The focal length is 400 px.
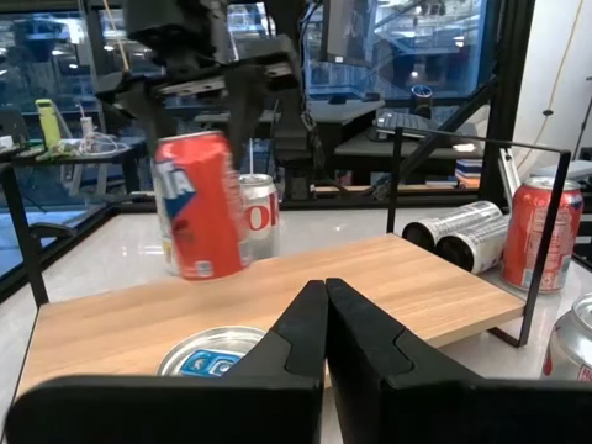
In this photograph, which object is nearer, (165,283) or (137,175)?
(165,283)

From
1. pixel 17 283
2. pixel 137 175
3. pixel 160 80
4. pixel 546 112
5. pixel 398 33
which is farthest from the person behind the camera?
pixel 398 33

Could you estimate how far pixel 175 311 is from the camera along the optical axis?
0.354m

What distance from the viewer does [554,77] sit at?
2.953 meters

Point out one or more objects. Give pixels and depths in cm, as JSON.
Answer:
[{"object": "board", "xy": [212, 302], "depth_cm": 36.7}]

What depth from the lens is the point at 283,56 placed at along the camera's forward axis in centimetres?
32.3

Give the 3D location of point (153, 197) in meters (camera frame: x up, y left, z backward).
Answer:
(0.050, 0.299, -0.828)

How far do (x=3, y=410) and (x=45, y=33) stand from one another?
367.7cm

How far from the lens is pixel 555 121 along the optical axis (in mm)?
3051

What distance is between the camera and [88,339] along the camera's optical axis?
1.031ft

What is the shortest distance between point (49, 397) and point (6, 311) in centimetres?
51.4

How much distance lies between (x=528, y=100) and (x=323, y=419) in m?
3.353

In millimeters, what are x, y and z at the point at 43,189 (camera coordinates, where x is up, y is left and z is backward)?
(262, 2021, -3115)

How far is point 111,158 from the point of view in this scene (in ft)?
6.389

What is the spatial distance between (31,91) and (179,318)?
3723 mm

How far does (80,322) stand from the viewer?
13.31 inches

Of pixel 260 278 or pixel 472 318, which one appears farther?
pixel 260 278

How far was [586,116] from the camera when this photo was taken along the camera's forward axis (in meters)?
3.051
